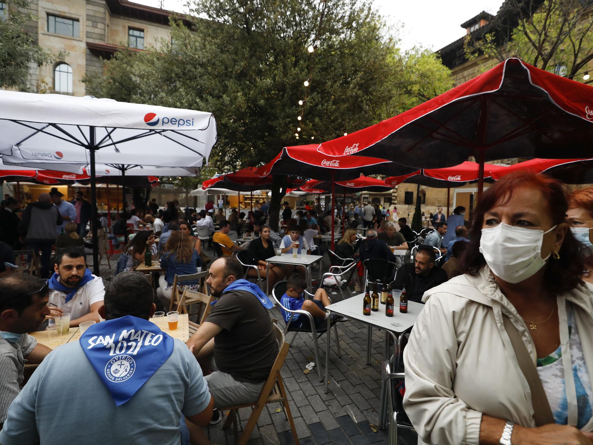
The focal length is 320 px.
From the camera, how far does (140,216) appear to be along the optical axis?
15578 mm

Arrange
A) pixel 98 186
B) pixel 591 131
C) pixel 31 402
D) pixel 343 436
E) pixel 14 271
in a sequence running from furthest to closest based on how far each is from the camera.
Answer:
pixel 98 186, pixel 14 271, pixel 591 131, pixel 343 436, pixel 31 402

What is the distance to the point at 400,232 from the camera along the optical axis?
1037 cm

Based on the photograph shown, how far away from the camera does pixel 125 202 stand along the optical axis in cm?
1035

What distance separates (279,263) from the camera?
24.2 ft

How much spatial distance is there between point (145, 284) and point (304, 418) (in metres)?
2.34

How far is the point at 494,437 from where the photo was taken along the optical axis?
3.73ft

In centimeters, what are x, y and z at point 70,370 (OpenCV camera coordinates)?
(-100, 65, 147)

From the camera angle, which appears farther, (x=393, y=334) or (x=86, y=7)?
(x=86, y=7)

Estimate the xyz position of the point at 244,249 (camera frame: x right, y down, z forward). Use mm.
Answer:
(-1247, 646, 7861)

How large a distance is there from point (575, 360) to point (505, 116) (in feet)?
11.6

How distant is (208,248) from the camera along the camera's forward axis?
12.7 m

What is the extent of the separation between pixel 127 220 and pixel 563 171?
13613mm

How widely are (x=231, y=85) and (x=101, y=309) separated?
8749 mm

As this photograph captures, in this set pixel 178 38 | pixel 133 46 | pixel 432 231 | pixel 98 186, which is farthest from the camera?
pixel 133 46

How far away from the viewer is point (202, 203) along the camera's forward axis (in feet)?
132

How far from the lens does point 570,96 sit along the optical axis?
2.55m

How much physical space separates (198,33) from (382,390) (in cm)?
1260

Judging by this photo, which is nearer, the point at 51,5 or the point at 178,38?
the point at 178,38

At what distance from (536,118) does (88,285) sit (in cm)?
534

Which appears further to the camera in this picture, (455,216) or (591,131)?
(455,216)

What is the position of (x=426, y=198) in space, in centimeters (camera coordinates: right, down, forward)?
(1172, -213, 2866)

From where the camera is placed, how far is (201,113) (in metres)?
4.15
